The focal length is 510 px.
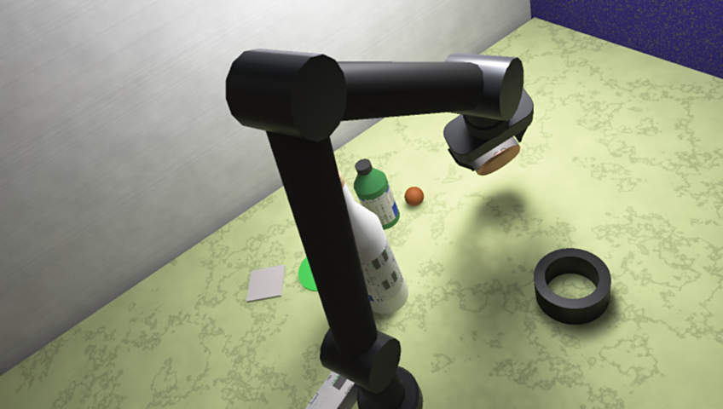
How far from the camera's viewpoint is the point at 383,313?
88.2 cm

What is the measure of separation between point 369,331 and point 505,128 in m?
0.326

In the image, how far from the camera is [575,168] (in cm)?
97.0

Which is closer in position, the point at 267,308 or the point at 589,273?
the point at 589,273

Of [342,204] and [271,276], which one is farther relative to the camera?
[271,276]

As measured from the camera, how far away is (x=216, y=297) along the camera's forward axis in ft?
3.354

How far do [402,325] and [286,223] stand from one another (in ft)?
1.226

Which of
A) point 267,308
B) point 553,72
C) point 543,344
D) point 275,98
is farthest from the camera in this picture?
point 553,72

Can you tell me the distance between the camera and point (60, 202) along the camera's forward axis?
955 mm

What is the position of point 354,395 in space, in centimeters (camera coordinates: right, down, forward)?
(-1.1, 29.2, 78.2)

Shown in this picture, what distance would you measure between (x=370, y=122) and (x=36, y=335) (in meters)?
0.864

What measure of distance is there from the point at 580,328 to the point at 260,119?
0.588m

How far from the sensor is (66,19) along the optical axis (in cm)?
81.4

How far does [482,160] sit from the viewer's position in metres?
0.855

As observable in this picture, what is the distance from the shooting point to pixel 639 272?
79.5 cm

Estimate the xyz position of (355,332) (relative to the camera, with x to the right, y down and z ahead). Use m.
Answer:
(-0.007, 0.148, 0.594)

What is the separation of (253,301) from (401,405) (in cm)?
38.0

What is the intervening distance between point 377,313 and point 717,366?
0.490 m

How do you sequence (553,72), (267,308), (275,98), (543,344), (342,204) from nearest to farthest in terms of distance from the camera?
(275,98) → (342,204) → (543,344) → (267,308) → (553,72)

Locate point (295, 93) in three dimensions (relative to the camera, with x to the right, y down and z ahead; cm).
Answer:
(-5.1, -8.7, 40.0)

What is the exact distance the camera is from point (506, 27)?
133.3 cm

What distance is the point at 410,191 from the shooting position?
1004 millimetres
